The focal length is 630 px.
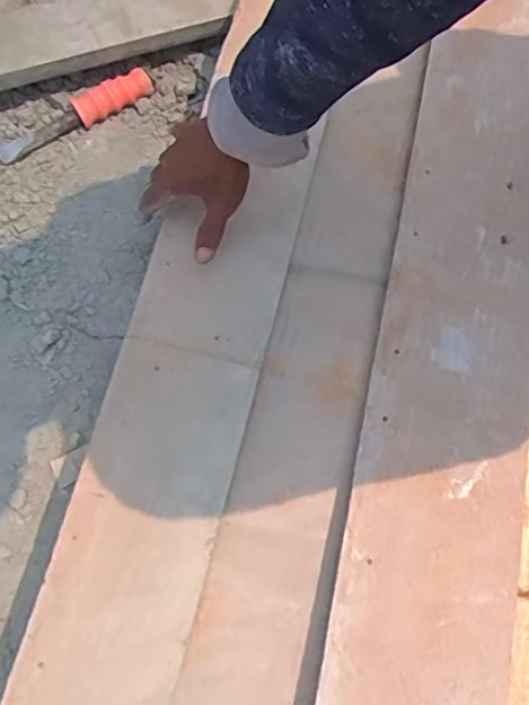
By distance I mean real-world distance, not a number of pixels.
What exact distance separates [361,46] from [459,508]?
0.39 meters

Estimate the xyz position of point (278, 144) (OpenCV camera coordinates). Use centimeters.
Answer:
(1.1, -16.2, 48.0)

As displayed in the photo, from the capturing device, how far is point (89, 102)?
68.4 centimetres

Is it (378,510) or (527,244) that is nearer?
(378,510)

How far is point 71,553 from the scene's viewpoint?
53.7 centimetres

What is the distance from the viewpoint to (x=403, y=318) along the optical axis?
579 millimetres

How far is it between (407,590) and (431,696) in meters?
0.08

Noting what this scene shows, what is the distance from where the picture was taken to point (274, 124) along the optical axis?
1.402 ft

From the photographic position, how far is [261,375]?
57.6 centimetres

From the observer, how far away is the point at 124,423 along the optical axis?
55.7 centimetres

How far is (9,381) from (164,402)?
188 mm

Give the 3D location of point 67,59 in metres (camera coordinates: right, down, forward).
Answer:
(-0.204, -0.304, 0.649)

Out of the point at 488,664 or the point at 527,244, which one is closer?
the point at 488,664

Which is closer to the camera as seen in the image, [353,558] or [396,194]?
[353,558]

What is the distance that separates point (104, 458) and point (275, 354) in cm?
17.0

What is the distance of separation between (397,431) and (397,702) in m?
0.21

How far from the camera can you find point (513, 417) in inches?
22.13

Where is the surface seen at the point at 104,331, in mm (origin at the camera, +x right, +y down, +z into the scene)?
(-163, -24, 664)

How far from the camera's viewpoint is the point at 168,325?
57.5 cm

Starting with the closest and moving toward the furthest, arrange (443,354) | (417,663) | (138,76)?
1. (417,663)
2. (443,354)
3. (138,76)

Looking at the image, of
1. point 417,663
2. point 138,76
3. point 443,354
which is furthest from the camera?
point 138,76

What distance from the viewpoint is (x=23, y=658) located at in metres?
0.52

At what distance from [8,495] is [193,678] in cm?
24.4
